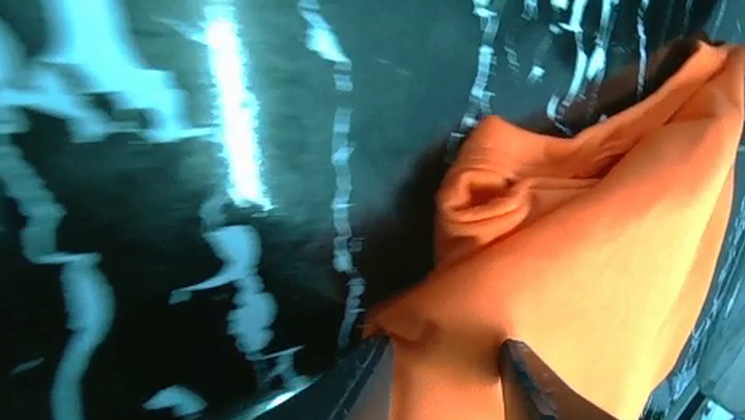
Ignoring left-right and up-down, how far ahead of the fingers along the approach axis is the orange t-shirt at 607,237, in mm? 42 mm
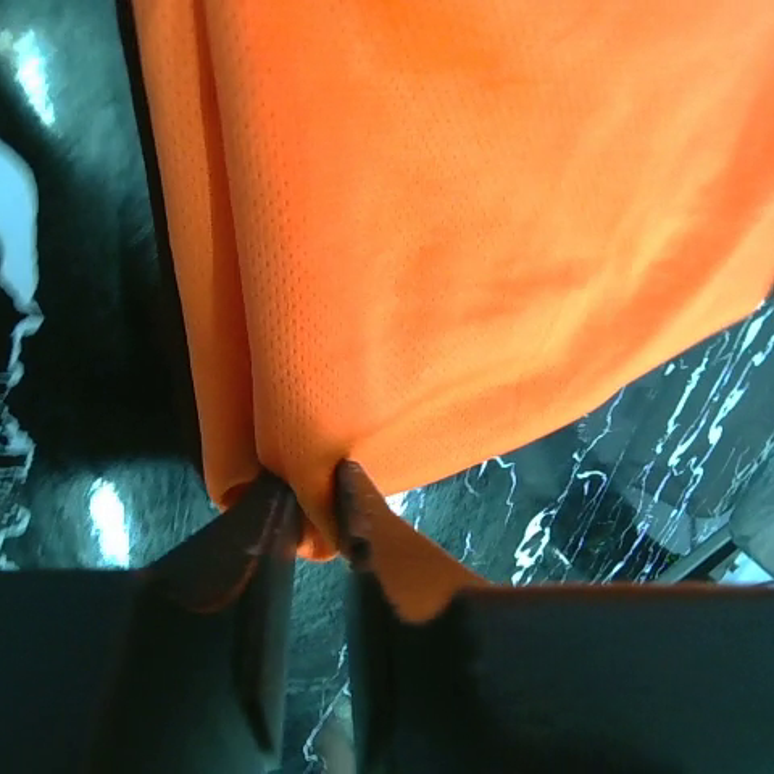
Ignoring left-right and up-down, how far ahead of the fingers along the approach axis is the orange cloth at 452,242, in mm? 30 mm
